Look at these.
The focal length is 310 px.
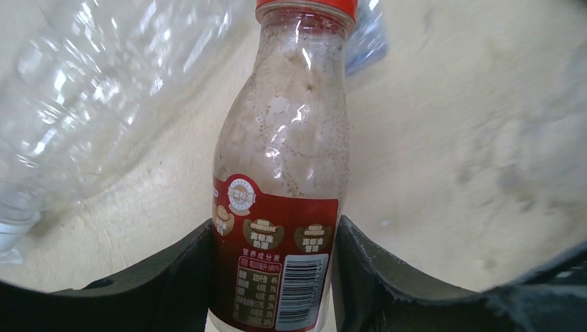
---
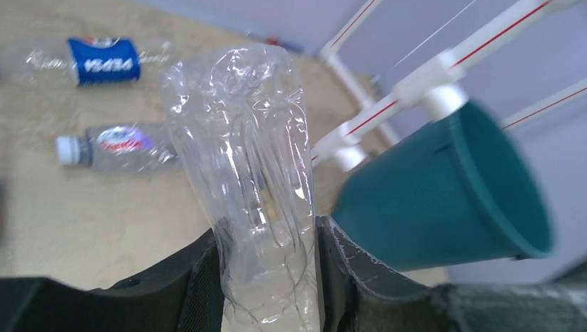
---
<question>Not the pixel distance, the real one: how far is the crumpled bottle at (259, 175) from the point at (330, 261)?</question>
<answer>Roughly 3.7cm</answer>
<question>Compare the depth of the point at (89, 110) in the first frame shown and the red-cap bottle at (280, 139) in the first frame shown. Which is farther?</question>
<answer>The point at (89, 110) in the first frame shown</answer>
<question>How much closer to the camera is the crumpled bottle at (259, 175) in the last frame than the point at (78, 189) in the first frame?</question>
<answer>9.5cm</answer>
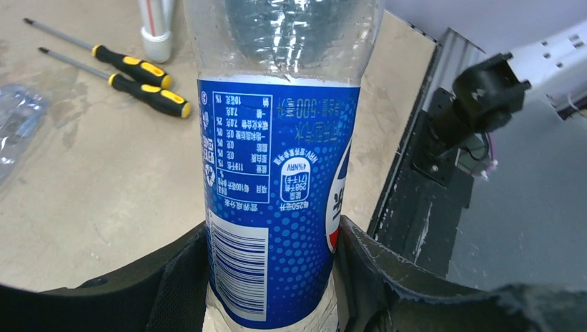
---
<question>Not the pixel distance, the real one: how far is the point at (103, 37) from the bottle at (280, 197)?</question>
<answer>Roughly 46.3cm</answer>
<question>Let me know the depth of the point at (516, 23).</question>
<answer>Roughly 61.6cm</answer>
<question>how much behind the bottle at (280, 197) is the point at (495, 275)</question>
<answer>Roughly 35.0cm</answer>
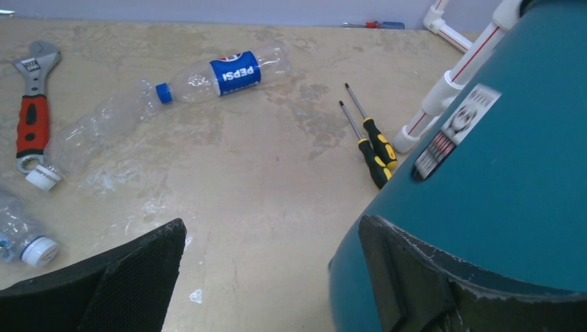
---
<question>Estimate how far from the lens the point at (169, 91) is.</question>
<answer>Roughly 49.1cm</answer>
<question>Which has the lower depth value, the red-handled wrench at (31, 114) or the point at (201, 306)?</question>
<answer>The point at (201, 306)</answer>
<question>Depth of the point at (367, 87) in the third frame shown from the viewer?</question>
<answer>Roughly 53.5cm</answer>
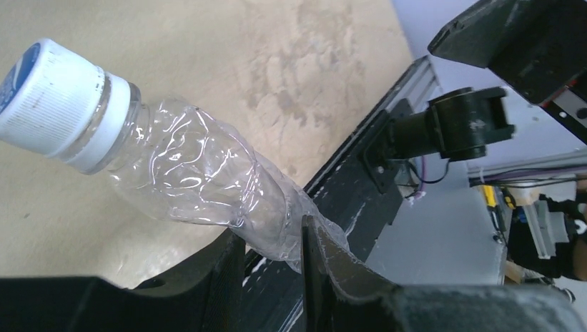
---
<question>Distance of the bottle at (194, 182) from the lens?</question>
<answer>Roughly 12.2cm</answer>
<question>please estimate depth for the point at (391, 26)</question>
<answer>Roughly 57.5cm</answer>
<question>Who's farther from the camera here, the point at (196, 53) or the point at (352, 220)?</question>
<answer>The point at (352, 220)</answer>
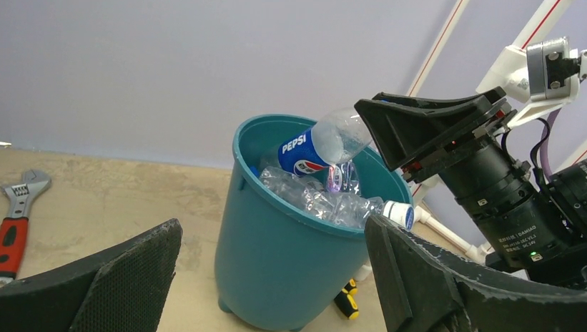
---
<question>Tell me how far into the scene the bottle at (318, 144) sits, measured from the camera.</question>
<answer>Roughly 37.6cm</answer>
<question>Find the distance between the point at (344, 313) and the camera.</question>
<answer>Roughly 53.9cm</answer>
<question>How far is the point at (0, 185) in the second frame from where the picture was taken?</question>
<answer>Roughly 32.2cm</answer>
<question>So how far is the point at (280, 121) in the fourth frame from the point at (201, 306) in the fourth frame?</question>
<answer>Roughly 31.5cm</answer>
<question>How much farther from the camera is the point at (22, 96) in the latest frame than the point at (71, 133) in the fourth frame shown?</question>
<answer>13.2cm</answer>
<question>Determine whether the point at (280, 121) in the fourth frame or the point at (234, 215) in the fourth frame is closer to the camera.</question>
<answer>The point at (234, 215) in the fourth frame</answer>
